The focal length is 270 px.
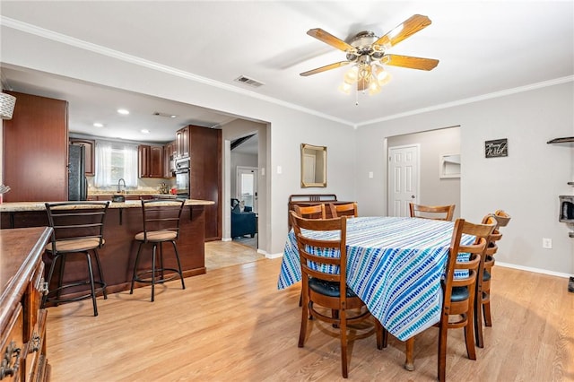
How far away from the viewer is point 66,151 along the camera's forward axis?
3.59m

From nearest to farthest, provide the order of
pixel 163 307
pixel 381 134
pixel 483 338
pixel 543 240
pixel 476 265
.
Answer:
pixel 476 265 < pixel 483 338 < pixel 163 307 < pixel 543 240 < pixel 381 134

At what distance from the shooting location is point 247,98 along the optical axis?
3693 mm

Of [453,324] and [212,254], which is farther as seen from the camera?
[212,254]

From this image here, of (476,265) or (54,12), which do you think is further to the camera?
(54,12)

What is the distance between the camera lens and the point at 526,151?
3.46 metres

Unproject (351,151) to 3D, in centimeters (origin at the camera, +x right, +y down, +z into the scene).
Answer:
(127, -77, 537)

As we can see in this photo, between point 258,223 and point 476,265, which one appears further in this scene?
point 258,223

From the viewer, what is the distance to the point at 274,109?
4.07 m

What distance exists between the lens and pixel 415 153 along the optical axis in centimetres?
551

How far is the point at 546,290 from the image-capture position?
9.05ft

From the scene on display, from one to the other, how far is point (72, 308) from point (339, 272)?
2.34 metres

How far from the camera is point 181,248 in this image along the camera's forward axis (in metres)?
3.21

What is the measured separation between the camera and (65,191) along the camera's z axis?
137 inches

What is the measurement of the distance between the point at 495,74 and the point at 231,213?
4656 millimetres

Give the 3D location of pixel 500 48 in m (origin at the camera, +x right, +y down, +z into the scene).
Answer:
(2.00, -1.33, 2.55)

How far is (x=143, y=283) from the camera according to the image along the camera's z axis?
2.88 m

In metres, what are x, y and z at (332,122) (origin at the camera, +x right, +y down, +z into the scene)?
(0.83, -1.26, 5.00)

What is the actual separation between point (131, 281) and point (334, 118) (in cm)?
400

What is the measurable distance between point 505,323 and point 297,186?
117 inches

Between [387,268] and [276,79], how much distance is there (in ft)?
8.55

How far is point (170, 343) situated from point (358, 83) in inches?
105

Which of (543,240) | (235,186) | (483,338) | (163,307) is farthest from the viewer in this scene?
(235,186)
